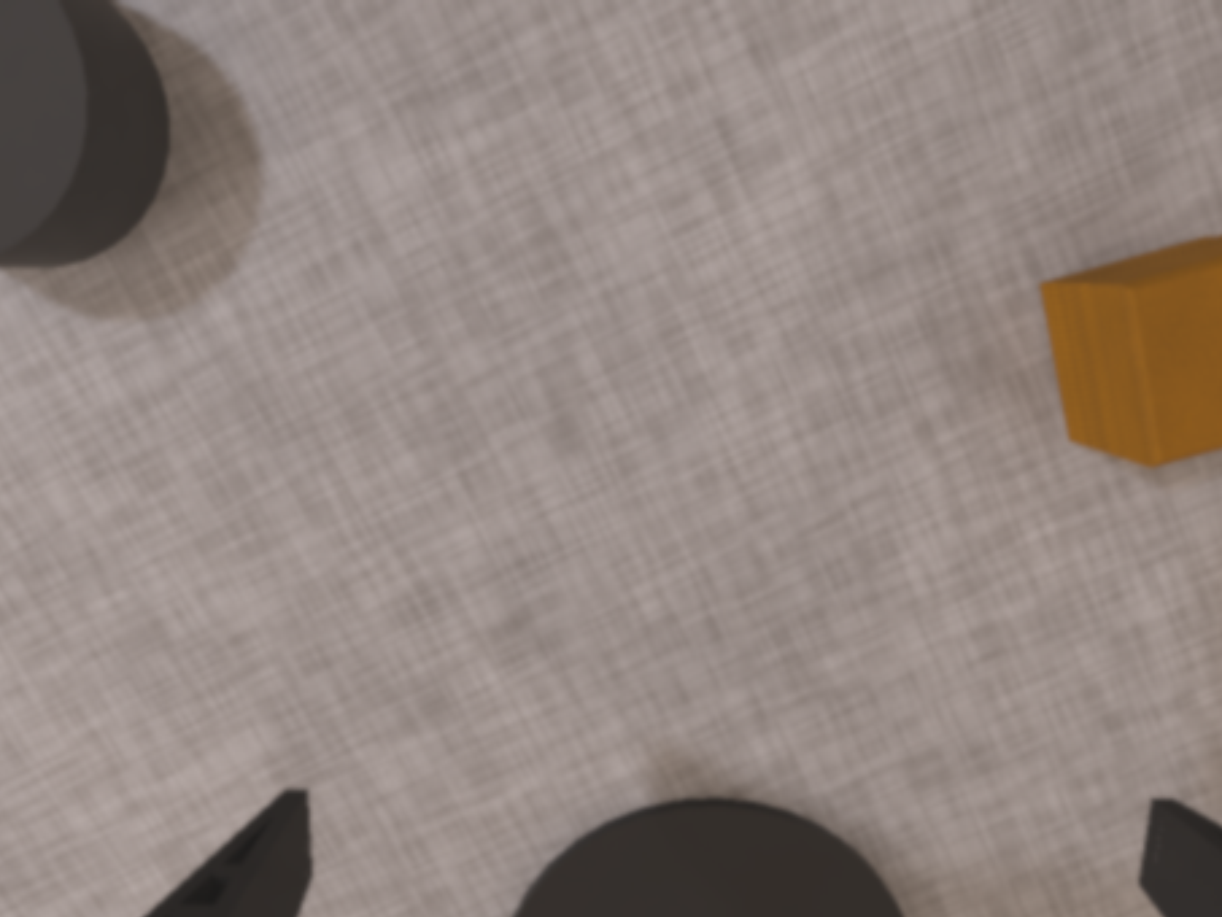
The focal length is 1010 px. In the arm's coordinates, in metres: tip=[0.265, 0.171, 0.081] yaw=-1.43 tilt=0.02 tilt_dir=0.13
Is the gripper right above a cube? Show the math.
Cube: pixel (1193, 346)
Spot straight below the gripper: (665, 610)
Offset right in the picture ≈ 0.086 m
Offset up in the picture ≈ 0.059 m
Picture right, in the arm's axes = (cos(yaw), sin(yaw)) = (cos(-1.43), sin(-1.43)) = (0.140, -0.990)
Picture up, in the arm's axes = (-sin(yaw), cos(yaw)) = (0.990, 0.140)
Move = offset right · picture right + offset up · picture up = 0.086 · (0.140, -0.990) + 0.059 · (0.990, 0.140) = (0.070, -0.077) m
New position = tip + move = (0.265, 0.171) + (0.070, -0.077) = (0.335, 0.094) m
Distance to move = √(0.070² + (-0.077)²) = 0.104 m
Lined up (within 0.02 m)? 0.104 ≥ 0.02, so no
